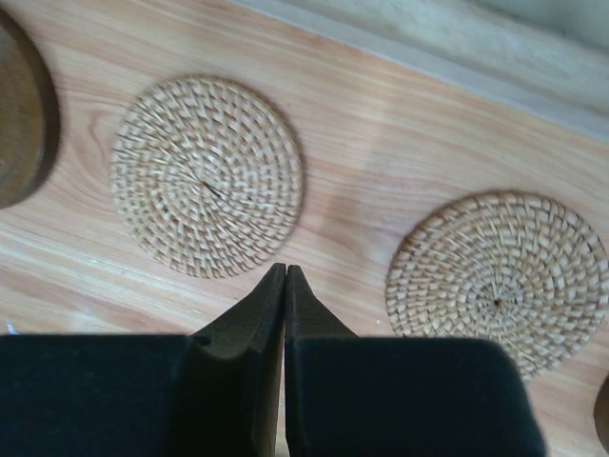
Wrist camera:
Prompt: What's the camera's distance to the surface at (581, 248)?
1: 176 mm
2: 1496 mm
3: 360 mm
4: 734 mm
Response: 1

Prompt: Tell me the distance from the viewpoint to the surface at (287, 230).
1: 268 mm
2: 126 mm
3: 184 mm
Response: 3

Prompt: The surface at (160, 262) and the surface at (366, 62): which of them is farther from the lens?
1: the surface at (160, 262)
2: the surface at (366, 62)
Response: 1

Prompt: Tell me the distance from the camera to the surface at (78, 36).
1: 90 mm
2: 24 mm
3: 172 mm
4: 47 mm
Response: 3

